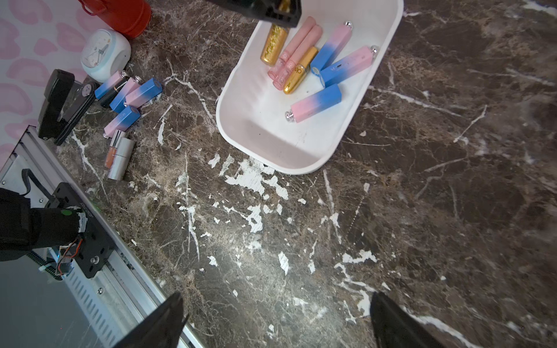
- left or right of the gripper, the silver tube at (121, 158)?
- left
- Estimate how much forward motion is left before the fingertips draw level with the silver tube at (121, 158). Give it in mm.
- approx. 266 millimeters
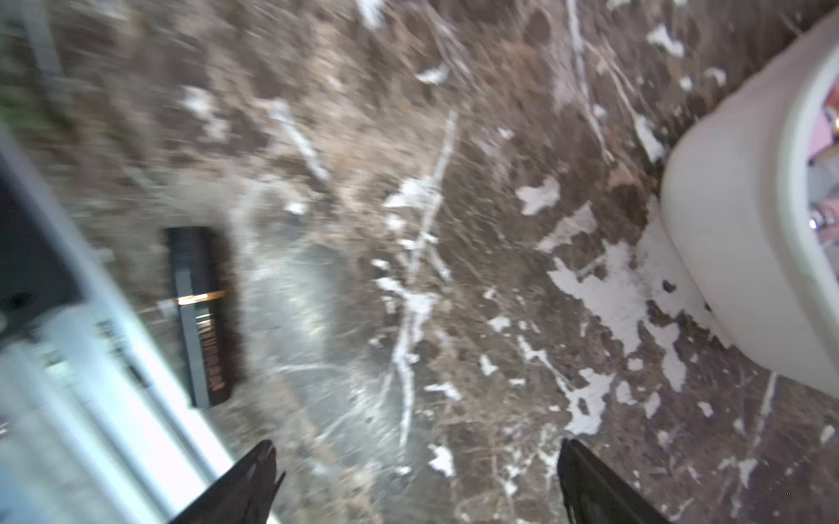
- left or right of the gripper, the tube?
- left
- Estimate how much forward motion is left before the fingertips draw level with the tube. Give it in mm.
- approx. 54 millimeters
